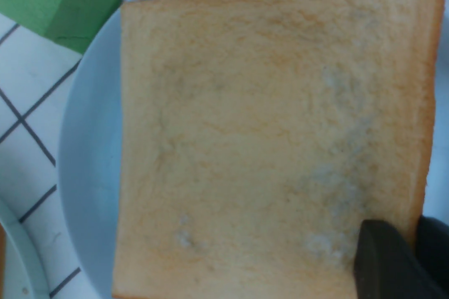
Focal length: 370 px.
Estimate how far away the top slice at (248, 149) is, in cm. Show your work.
Actual span: about 9.5 cm
Endpoints: (122, 149), (430, 149)
Span in pixels = 430 - 122 = 308 px
Distance from the camera = focal length * actual span / span in pixels = 370 * 9.5 / 308 = 11.4 cm
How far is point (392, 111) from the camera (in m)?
0.109
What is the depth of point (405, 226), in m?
0.111
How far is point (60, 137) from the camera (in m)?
0.170
